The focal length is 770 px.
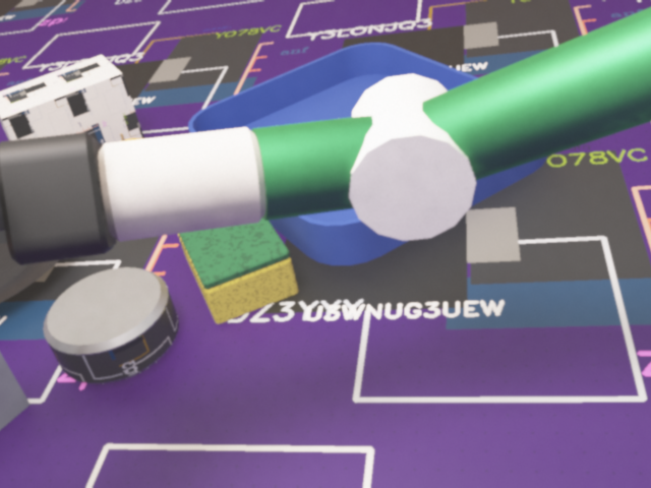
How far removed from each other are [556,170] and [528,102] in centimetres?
31.8

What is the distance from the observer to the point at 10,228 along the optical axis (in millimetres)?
292

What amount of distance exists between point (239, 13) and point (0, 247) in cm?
52.4

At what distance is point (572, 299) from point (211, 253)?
239mm

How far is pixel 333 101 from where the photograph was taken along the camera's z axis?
0.76m

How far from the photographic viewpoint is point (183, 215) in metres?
0.32

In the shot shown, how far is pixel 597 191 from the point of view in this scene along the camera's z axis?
0.57 meters

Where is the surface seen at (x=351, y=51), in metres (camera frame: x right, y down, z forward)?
(0.026, -0.196, 0.783)

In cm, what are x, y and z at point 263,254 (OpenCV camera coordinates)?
(-4.2, 0.7, 51.6)

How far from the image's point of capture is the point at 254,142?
32.5cm

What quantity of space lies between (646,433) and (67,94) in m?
0.54

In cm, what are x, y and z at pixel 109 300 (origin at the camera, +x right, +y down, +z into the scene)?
(-14.4, 3.8, 50.8)

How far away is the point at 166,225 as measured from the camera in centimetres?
32.1

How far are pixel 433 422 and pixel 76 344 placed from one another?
22.5cm

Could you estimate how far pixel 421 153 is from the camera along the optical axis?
1.050 ft

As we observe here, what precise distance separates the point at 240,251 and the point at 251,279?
23 millimetres

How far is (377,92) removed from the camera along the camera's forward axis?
0.36m

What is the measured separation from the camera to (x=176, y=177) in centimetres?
31.3
